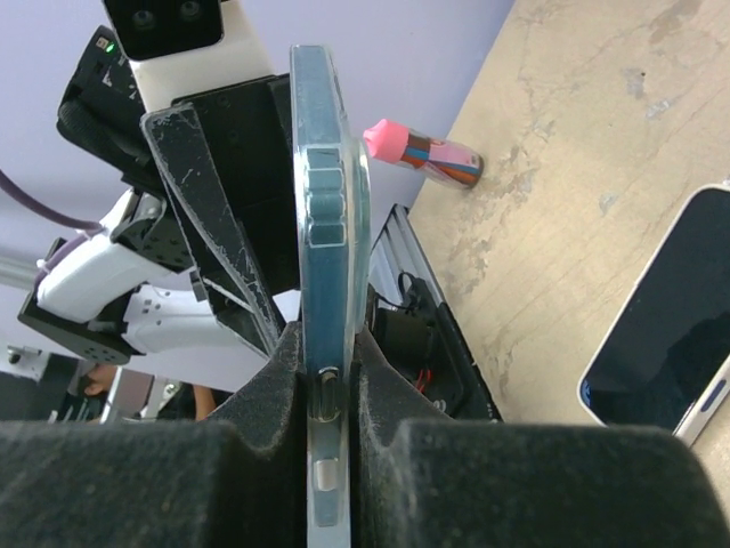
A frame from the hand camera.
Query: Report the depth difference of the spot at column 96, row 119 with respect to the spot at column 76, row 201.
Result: Something like -0.441 m.
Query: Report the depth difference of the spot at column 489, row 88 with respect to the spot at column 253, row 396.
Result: Something like 0.510 m.
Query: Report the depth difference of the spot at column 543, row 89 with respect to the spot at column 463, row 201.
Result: Something like -0.089 m.
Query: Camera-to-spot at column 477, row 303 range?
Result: It's roughly 0.495 m from the lens.
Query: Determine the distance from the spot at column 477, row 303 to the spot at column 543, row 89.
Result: Roughly 0.216 m.
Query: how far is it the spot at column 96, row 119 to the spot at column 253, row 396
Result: Around 0.234 m, point to point.
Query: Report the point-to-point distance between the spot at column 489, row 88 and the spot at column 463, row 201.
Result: About 0.141 m apart.
